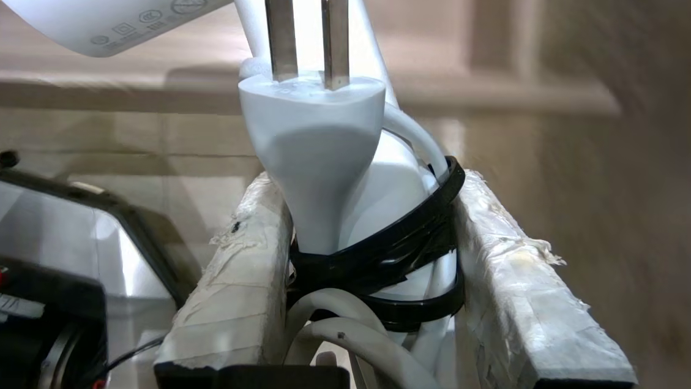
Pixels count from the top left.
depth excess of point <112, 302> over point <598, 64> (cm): 7.6
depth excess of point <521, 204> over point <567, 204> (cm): 8.7
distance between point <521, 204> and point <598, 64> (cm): 20.6
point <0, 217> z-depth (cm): 46.8
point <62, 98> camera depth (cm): 47.6
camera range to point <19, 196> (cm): 47.1
